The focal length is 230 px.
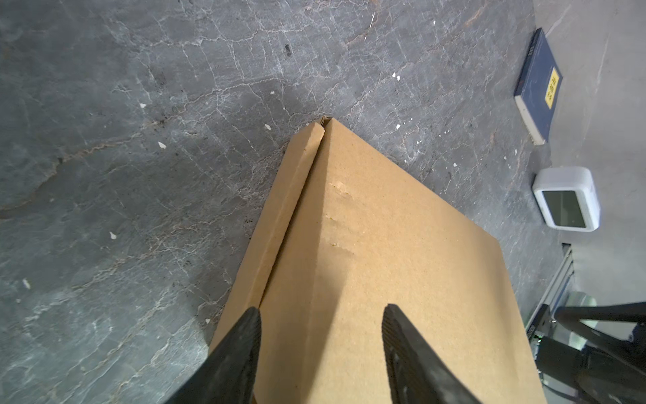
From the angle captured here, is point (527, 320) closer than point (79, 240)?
No

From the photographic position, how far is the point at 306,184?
0.136 meters

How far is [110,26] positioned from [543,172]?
0.665m

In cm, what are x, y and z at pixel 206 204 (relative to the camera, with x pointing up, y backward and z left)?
(-0.9, -16.0, 8.2)

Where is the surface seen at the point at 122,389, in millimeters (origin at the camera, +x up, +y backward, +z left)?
(-113, -138, 122)

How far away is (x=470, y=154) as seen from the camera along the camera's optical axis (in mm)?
342

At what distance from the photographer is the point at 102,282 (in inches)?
5.21

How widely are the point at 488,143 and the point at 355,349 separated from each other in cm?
39.5

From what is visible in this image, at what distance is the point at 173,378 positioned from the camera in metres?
0.151

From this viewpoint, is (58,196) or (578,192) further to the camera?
(578,192)

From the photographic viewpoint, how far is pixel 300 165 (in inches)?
5.40

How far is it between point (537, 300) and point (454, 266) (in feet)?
1.627

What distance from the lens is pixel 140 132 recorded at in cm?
14.1

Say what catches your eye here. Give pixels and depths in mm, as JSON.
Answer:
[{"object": "box", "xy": [384, 244], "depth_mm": 138}]

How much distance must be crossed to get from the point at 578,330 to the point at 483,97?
302mm

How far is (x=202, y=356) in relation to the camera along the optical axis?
159 millimetres

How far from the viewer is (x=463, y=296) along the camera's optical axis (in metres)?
0.175
